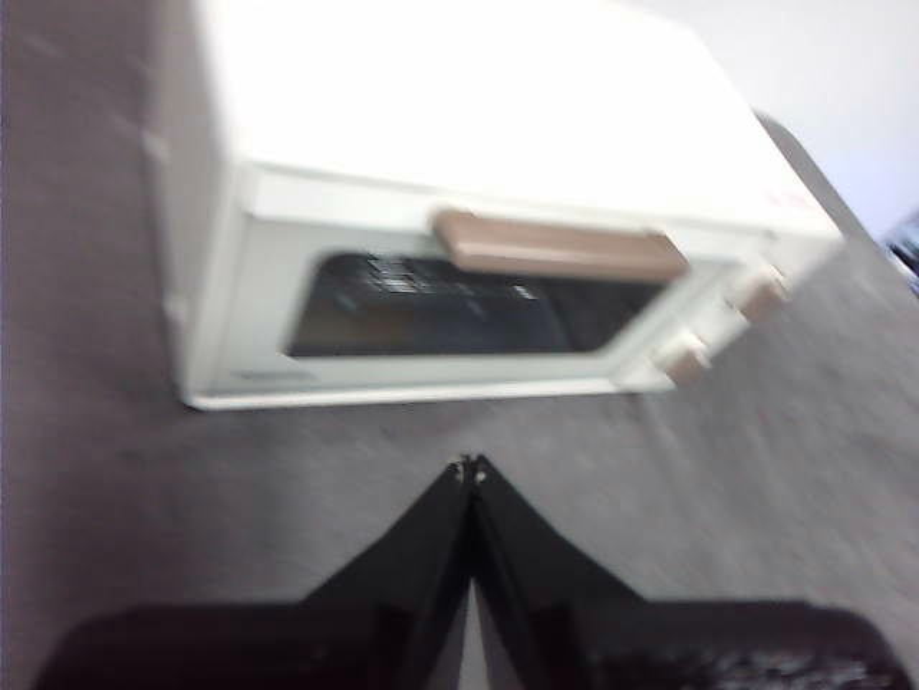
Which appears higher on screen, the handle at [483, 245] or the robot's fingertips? the handle at [483, 245]
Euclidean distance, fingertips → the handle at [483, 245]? around 0.159 meters
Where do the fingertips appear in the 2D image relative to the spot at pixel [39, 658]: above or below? above
